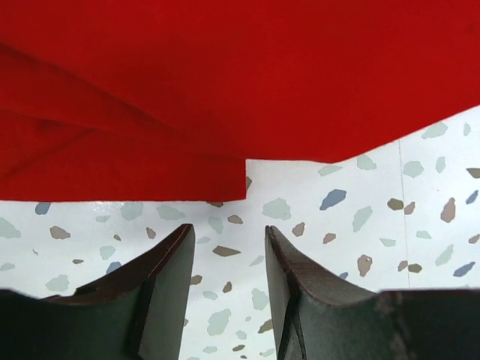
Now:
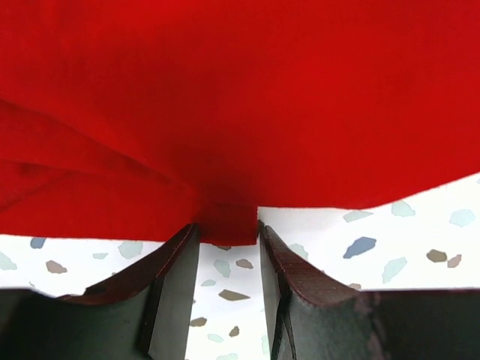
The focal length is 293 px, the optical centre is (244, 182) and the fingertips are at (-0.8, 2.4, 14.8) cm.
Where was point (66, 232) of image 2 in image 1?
[71, 196]
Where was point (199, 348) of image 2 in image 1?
[196, 307]
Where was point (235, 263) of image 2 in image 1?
[227, 219]
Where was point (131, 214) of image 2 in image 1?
[133, 176]
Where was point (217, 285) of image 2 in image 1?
[211, 242]
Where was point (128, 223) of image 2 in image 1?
[130, 184]
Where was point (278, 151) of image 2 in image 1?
[262, 111]
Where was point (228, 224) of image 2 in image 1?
[221, 181]
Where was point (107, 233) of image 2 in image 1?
[110, 195]
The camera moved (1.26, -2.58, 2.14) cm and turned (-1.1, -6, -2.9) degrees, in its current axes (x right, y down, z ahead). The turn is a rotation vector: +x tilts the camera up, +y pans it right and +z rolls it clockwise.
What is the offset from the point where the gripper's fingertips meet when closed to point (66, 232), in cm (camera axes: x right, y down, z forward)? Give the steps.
In image 1: (71, 196)
Lens distortion: small
Without the rotation = (71, 196) rotated by (1.1, 6, 2.9) degrees = (110, 182)
Disparity in y = 182 - 232 = -50 px
Pixels from centre = 182 - 182 = 0 px
Depth = (focal length * move down - pixels from centre * move ahead) / disparity = (293 * (-2.58) - 0 * 2.14) / (-50) = (-755.94 - 0) / (-50) = -755.94 / (-50) = 15.1 cm
Right of the camera = (x - centre x) * depth / focal length = (66 - 244) * 15.1 / 293 = -9.2 cm
Down from the camera = (y - centre y) * depth / focal length = (232 - 182) * 15.1 / 293 = 2.6 cm
Offset = (right, down, depth) - fingertips = (-9.2, 2.6, 15.1) - (-0.8, 2.4, 14.8) = (-8.4, 0.2, 0.3) cm
Would closing now pinch that exact spot? no
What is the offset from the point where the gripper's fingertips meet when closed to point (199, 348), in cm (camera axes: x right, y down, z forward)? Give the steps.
In image 1: (196, 307)
Lens distortion: small
Without the rotation = (196, 307) rotated by (1.1, 6, 2.9) degrees = (221, 297)
Disparity in y = 297 - 348 = -51 px
Pixels from centre = 297 - 182 = 115 px
Depth = (focal length * move down - pixels from centre * move ahead) / disparity = (293 * (-2.58) - 115 * 2.14) / (-51) = (-755.94 - 246.1) / (-51) = -1002.04 / (-51) = 19.6 cm
Right of the camera = (x - centre x) * depth / focal length = (199 - 244) * 19.6 / 293 = -3.0 cm
Down from the camera = (y - centre y) * depth / focal length = (348 - 182) * 19.6 / 293 = 11.1 cm
Offset = (right, down, depth) - fingertips = (-3.0, 11.1, 19.6) - (-0.8, 2.4, 14.8) = (-2.2, 8.7, 4.8) cm
Would closing now pinch that exact spot? no
